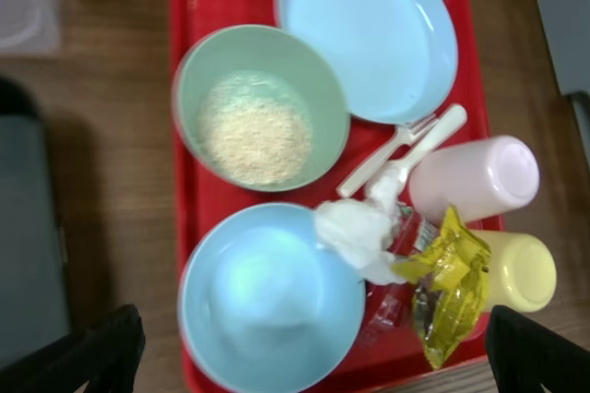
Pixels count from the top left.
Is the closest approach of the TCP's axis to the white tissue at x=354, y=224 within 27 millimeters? no
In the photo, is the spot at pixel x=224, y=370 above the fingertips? no
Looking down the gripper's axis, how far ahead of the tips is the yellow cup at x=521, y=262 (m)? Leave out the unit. 0.137
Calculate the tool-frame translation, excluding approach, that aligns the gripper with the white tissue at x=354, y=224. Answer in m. 0.025 to the right and 0.047 down
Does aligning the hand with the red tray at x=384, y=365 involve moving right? yes
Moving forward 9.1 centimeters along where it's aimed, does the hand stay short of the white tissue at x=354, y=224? yes
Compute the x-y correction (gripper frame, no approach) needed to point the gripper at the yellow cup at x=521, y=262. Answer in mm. 148 to the right and 82 down
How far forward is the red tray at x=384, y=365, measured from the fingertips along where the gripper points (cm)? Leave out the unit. 13.2
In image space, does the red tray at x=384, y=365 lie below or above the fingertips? below
